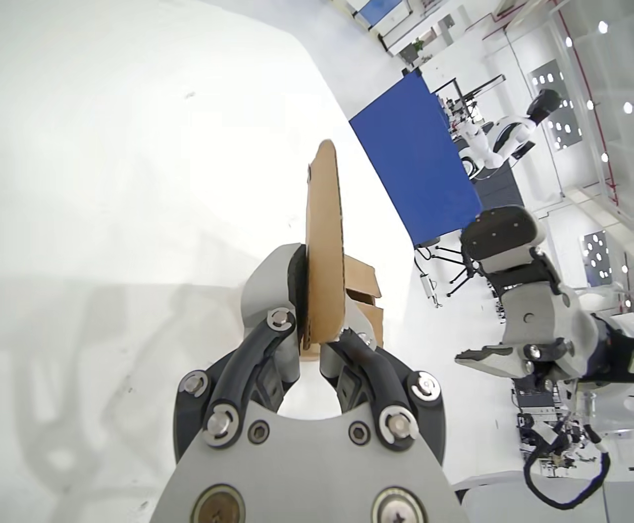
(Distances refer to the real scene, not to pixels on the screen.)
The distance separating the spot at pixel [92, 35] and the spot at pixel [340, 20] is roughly 520.9 cm.
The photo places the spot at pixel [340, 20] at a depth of 361.3 cm.
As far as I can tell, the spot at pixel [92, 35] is 17.4 cm from the camera.
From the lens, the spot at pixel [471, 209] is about 92.4 cm away.
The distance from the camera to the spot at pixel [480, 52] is 546.8 cm.
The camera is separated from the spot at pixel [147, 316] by 15.3 cm.
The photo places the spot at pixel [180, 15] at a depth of 25.6 cm.
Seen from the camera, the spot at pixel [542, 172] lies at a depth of 567.5 cm.
